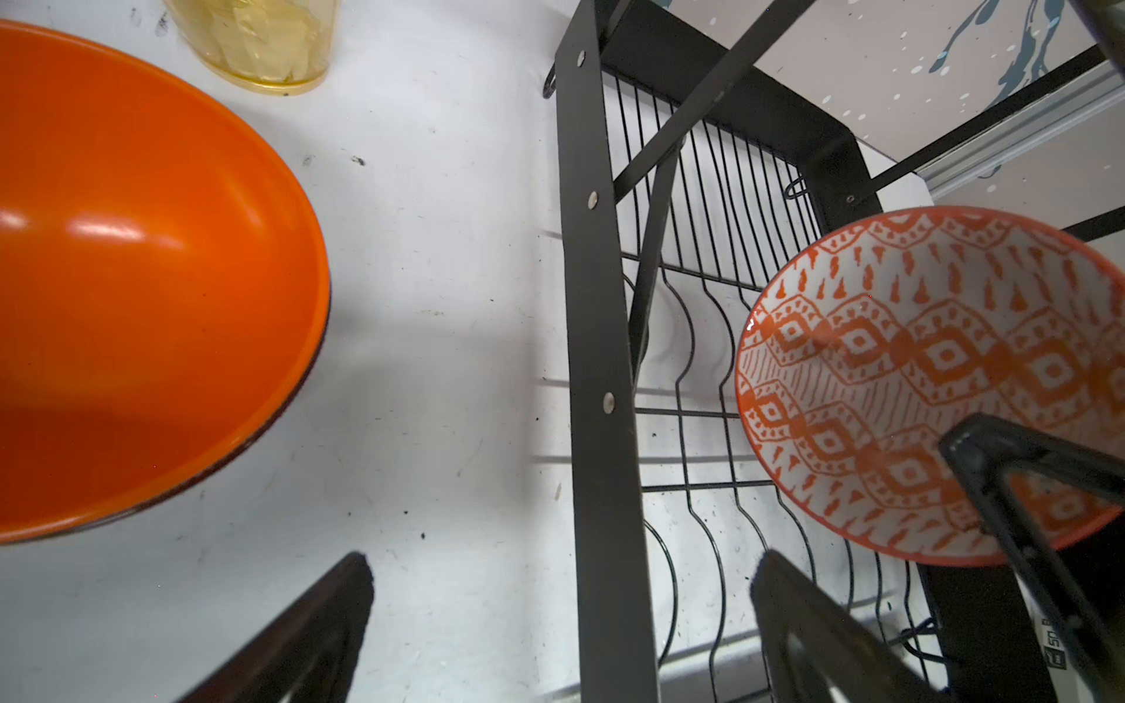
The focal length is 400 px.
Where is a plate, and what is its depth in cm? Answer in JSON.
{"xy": [166, 262], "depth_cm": 13.3}
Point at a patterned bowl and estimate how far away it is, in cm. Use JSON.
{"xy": [935, 316], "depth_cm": 16.4}
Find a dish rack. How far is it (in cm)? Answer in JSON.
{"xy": [756, 179], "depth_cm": 34.7}
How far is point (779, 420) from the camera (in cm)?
18.9
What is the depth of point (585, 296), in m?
0.189
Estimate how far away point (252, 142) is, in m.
0.116
